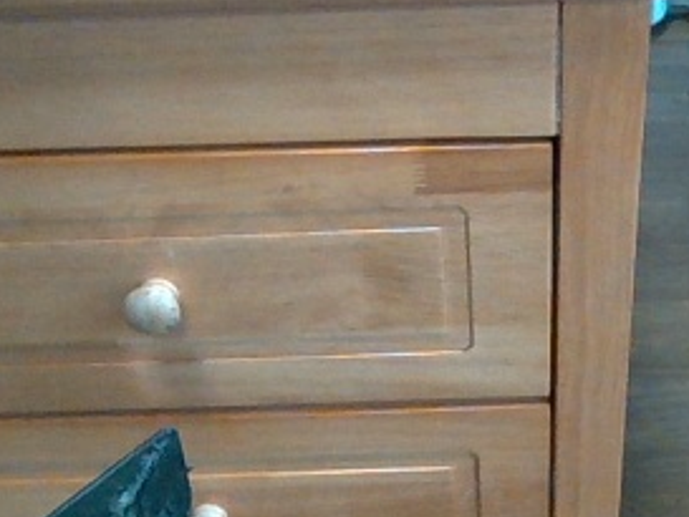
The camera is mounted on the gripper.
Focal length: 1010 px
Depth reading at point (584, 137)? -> 0.421 m.
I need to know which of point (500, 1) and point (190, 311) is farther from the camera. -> Point (190, 311).
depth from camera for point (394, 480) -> 0.543 m.
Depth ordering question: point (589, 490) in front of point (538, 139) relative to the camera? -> Nope.
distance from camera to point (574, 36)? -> 0.396 m.
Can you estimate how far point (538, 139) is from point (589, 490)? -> 0.212 m.
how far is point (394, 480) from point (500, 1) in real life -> 0.271 m.
